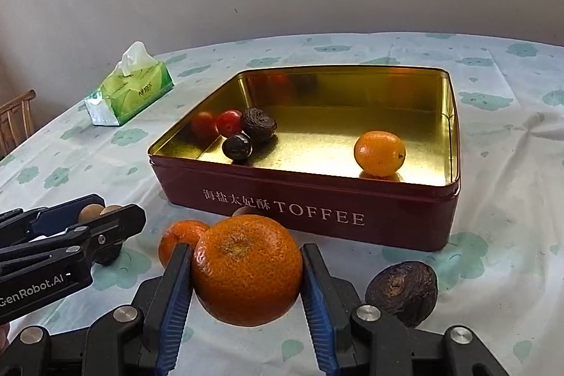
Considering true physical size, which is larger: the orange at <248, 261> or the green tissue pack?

the green tissue pack

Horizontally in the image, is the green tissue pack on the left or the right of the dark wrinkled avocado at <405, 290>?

left

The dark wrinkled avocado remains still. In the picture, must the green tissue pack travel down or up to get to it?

down

